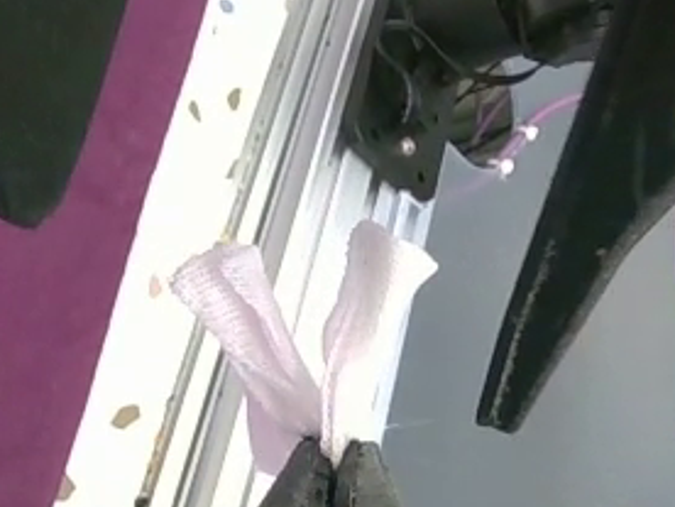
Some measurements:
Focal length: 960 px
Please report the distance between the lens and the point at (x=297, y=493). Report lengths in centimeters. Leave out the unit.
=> 11.5
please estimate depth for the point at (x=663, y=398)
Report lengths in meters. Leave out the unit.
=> 0.715
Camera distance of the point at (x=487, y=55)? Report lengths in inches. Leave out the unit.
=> 19.4
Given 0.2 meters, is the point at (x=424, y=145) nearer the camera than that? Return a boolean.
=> False
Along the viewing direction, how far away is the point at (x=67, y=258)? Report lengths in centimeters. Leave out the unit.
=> 34.1
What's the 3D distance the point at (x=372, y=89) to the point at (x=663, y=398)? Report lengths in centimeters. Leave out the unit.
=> 38.1
